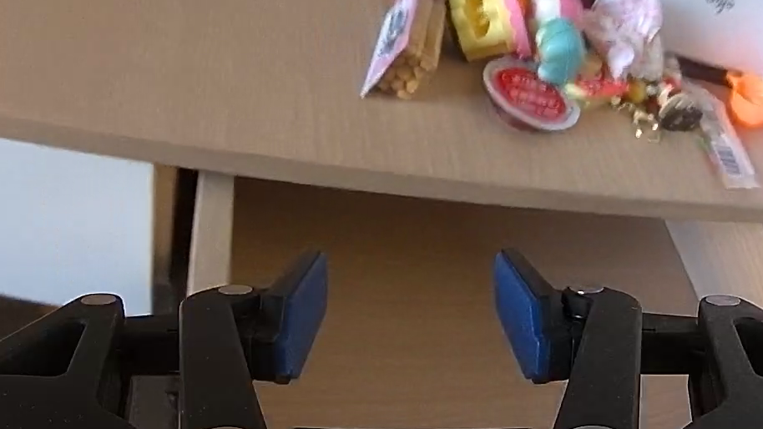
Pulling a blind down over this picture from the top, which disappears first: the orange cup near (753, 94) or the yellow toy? The yellow toy.
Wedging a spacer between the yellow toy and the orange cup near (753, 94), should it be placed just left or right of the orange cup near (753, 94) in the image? Left.
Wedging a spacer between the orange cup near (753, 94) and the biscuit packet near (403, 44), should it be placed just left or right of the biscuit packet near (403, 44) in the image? Right.
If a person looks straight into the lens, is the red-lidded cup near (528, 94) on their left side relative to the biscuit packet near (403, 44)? Yes.
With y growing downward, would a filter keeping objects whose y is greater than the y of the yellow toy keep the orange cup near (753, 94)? Yes.
